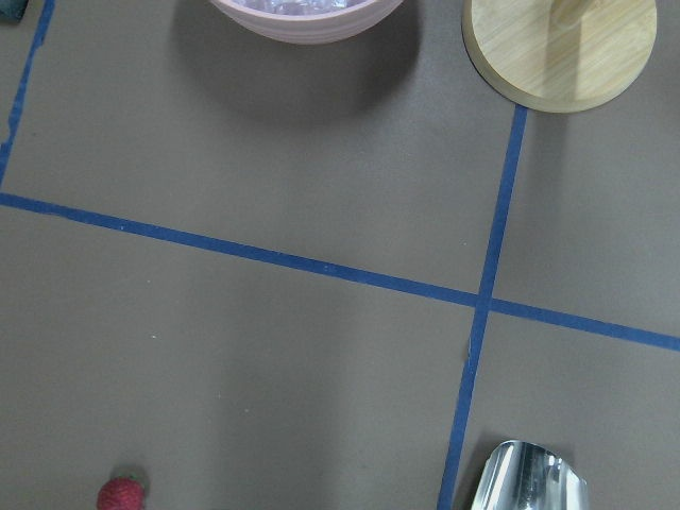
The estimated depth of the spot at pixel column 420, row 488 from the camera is 0.36m.
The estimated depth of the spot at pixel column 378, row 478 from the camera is 0.37m.
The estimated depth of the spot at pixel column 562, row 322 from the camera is 0.37m.
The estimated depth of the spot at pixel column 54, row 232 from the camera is 0.39m.
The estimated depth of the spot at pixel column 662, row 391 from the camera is 0.37m.
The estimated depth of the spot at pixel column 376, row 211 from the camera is 0.38m.
